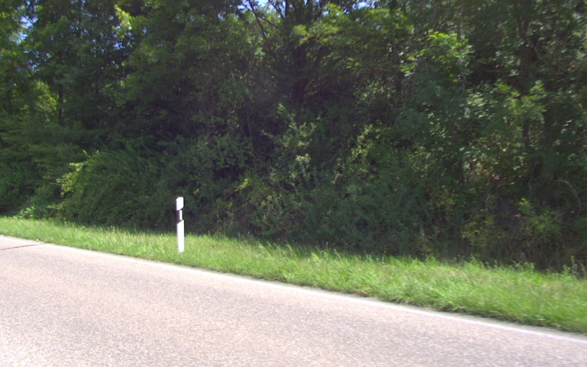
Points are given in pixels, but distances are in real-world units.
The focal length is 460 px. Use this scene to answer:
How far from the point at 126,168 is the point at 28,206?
7.39 m

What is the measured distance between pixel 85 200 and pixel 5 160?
7974 mm

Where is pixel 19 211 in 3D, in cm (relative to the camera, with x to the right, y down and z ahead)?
(-1243, 123, 1960)

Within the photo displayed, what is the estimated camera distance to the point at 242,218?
12.8m

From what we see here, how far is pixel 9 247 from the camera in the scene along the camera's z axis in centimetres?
1009

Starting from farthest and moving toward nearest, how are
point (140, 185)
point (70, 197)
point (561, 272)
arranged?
point (70, 197), point (140, 185), point (561, 272)

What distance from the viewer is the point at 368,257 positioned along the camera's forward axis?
1048cm

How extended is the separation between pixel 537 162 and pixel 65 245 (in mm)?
11082

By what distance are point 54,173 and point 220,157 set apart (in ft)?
29.0

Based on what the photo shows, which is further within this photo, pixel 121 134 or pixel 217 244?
pixel 121 134

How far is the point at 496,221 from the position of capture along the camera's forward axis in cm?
1022

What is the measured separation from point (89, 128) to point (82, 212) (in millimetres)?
7903

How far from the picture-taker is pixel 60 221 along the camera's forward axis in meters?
16.3

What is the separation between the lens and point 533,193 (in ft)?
36.5

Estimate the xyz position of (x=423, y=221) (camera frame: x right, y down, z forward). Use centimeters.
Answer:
(278, 81, 1059)

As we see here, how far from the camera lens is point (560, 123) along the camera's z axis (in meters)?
9.85

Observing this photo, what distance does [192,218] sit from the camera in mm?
14461

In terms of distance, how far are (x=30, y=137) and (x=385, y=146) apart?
59.7 feet

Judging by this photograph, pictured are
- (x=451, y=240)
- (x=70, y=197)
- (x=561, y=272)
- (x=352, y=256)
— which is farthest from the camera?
(x=70, y=197)

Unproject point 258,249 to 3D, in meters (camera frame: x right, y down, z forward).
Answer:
(-0.78, 1.39, 10.05)

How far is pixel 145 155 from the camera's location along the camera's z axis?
55.1 ft

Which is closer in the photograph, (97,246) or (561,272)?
(561,272)

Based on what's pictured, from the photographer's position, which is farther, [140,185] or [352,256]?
[140,185]
